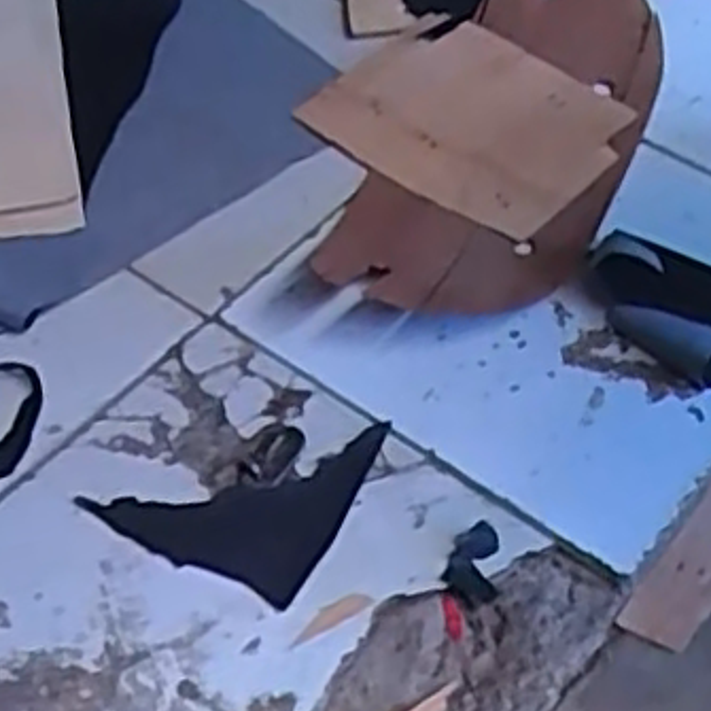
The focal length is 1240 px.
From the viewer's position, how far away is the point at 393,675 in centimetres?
61.8

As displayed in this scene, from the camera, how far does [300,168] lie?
83.1cm

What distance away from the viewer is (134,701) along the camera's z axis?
1.998ft

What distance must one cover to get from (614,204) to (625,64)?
141mm

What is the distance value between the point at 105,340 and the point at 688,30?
1.574 feet

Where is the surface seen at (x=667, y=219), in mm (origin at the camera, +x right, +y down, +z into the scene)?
(201, -87, 783)

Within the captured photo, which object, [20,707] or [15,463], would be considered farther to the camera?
[15,463]

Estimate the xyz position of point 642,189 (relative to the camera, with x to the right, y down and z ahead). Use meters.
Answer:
(0.191, -0.110, 0.809)

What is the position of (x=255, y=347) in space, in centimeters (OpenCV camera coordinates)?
(-5.9, -0.5, 74.2)

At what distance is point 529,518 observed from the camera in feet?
2.160

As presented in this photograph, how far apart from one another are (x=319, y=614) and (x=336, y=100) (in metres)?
0.395

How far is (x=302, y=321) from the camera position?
0.751m

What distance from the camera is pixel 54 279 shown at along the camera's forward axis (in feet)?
2.538

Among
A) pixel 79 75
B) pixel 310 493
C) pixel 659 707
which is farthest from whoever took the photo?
pixel 79 75

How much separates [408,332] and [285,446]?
102 millimetres

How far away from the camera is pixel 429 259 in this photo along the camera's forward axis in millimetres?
752

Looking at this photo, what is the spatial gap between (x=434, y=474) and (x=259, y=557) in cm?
10.5

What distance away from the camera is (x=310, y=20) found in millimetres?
927

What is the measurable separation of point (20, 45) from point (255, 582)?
505 millimetres

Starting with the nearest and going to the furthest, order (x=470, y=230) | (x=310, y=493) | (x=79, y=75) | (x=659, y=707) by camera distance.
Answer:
(x=659, y=707) < (x=310, y=493) < (x=470, y=230) < (x=79, y=75)

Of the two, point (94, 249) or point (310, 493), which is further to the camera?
point (94, 249)

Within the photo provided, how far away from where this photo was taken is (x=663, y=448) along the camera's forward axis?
26.92 inches

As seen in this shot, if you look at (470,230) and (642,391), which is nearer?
(642,391)
